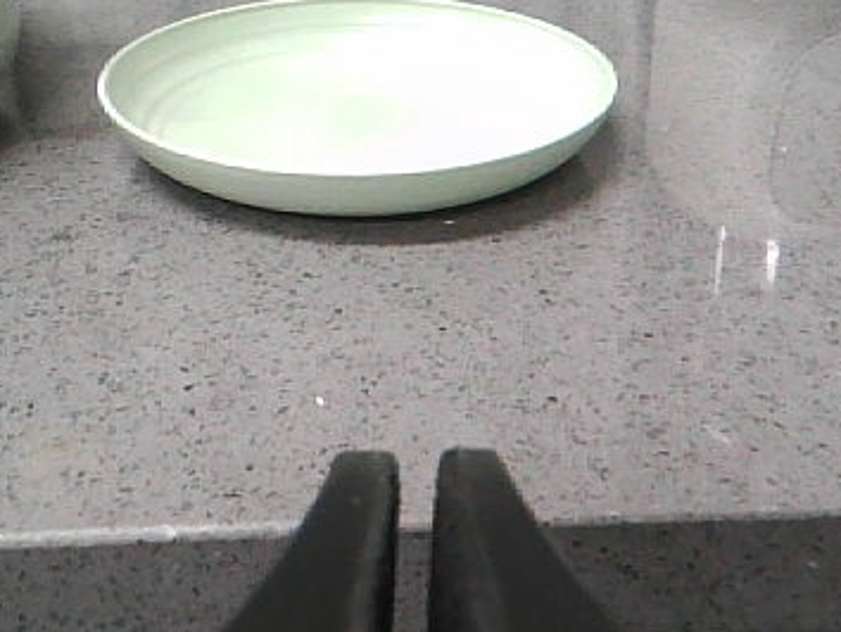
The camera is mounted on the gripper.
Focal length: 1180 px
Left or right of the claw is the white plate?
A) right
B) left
B
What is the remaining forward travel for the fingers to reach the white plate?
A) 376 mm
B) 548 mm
A
